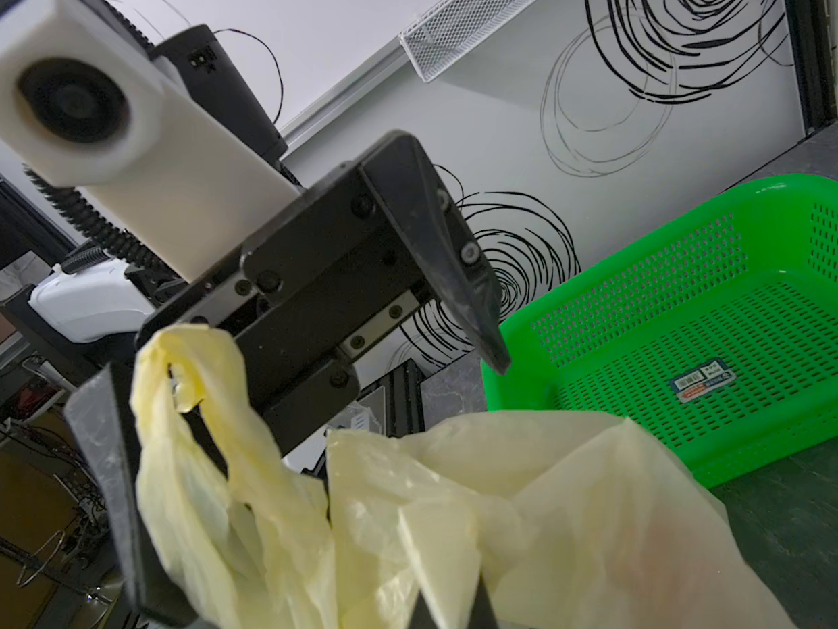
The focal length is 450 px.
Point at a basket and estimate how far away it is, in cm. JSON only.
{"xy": [795, 309], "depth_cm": 45.7}
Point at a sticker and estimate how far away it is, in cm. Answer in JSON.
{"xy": [709, 376], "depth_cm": 45.7}
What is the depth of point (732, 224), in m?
0.491
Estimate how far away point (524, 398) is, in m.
0.521
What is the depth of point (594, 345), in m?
0.555
